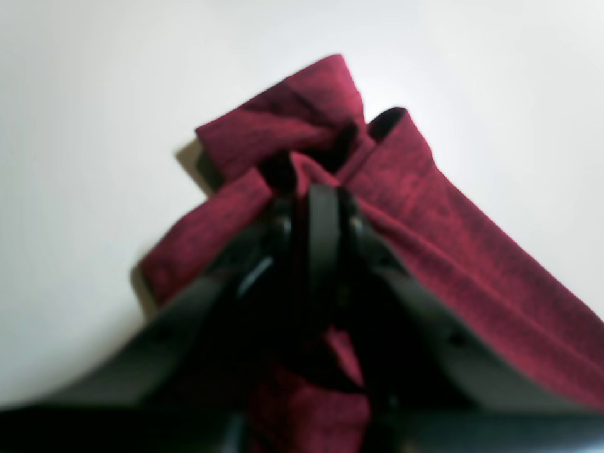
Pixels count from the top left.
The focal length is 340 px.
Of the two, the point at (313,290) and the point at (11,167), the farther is the point at (11,167).
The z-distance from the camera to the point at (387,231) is 14.0 centimeters.
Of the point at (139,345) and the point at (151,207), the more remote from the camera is the point at (151,207).
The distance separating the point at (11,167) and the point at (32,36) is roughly 5.4 centimeters.
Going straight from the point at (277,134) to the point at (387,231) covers 5.9 centimeters.
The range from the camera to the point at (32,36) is 13.2 centimeters.
